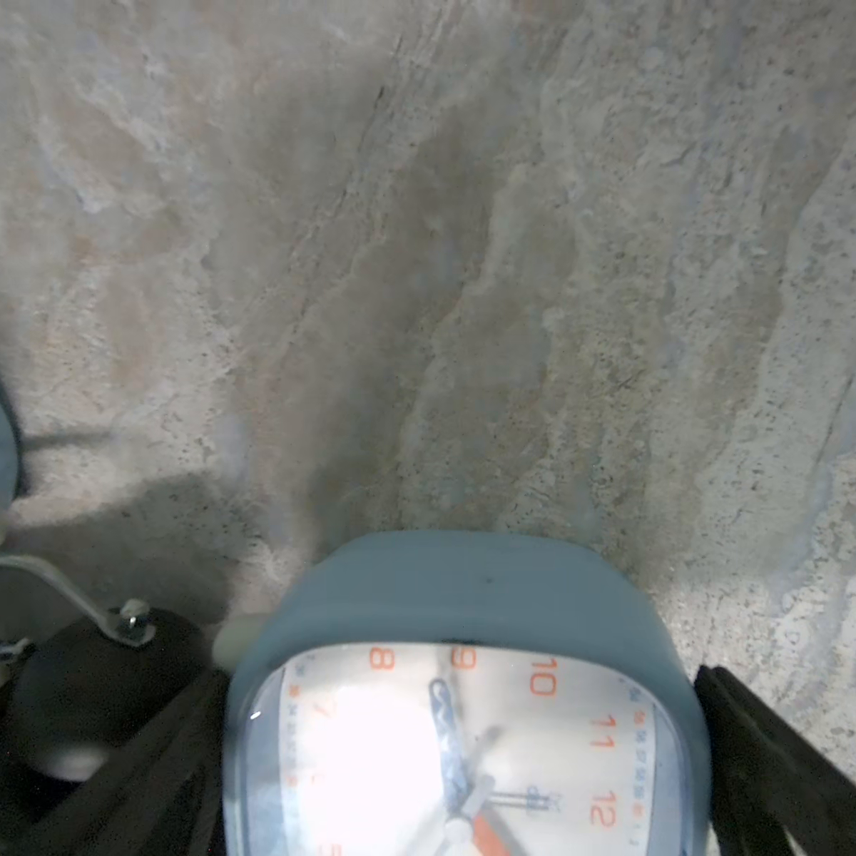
Euclidean distance, fingertips → the alarm clock at (460, 710)? Give it in centimeters. Answer: 1.5 cm.
